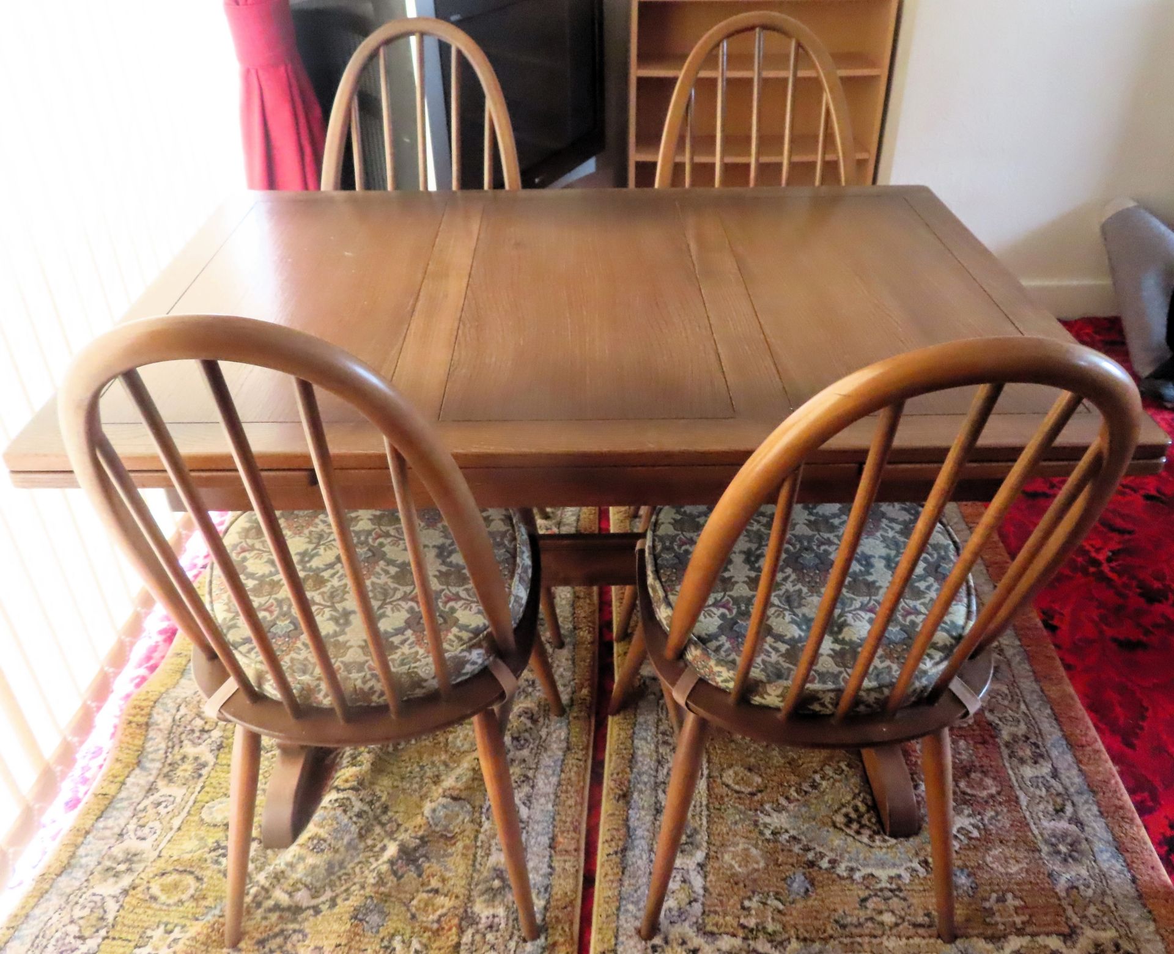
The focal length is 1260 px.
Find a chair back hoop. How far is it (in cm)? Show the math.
Position in the image: (888, 407)
Edge pixels: (666, 646), (1130, 379)
Size in pixels = √((1130 − 666)² + (646 − 379)²) = 535 px
Real size ≈ 52.4 cm
Distance = focal length × real size ÷ size in pixels = 1260 × 52.4 ÷ 535 = 123.4 cm
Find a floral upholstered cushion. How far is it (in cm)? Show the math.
Position in the image: (804, 600)
Edge pixels: (649, 588), (973, 614)
Size in pixels = √((973 − 649)² + (614 − 588)²) = 325 px
Real size ≈ 40.5 cm
Distance = focal length × real size ÷ size in pixels = 1260 × 40.5 ÷ 325 = 157.0 cm
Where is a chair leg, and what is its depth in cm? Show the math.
Position in the image: (504, 814)
Edge pixels: (483, 711), (532, 939)
Size in pixels = √((532 − 483)² + (939 − 711)²) = 233 px
Real size ≈ 29.8 cm
Distance = focal length × real size ÷ size in pixels = 1260 × 29.8 ÷ 233 = 161.2 cm
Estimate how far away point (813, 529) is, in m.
1.660
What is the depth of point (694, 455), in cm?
139.0
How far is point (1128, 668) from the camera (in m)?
2.059
